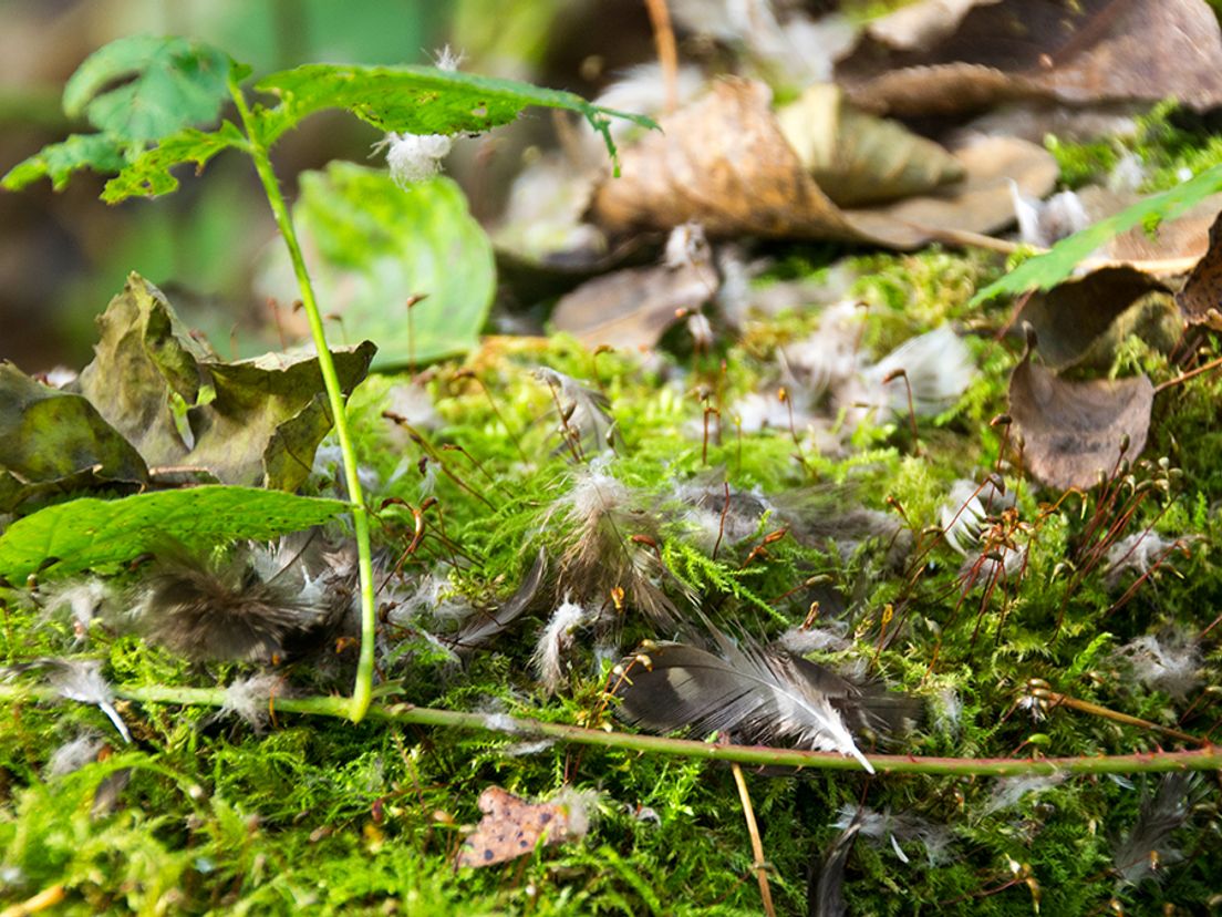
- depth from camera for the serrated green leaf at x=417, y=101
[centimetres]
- About 20.5 cm from the camera.
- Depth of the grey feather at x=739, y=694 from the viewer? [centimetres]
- 20.3 cm from the camera.
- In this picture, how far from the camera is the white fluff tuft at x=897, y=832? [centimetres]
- Around 19.8 cm.
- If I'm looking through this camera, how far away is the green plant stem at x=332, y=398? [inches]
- Approximately 7.9 in.
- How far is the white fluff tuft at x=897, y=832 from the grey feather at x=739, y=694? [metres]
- Estimated: 0.029 m.
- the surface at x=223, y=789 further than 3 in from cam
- Yes.
